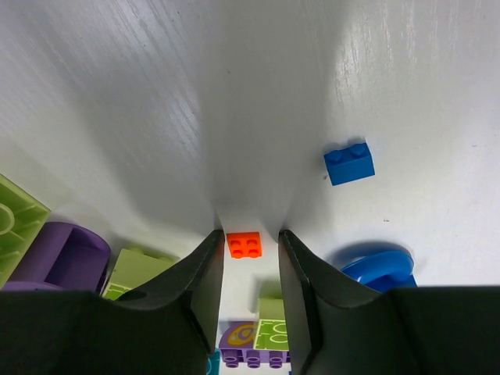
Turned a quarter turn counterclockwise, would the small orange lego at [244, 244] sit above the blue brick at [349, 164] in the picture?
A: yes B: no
B
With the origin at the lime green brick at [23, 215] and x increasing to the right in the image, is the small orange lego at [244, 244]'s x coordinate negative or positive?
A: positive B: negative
A
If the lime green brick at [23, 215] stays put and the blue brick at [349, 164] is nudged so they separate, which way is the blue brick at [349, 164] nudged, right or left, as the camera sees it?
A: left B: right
B
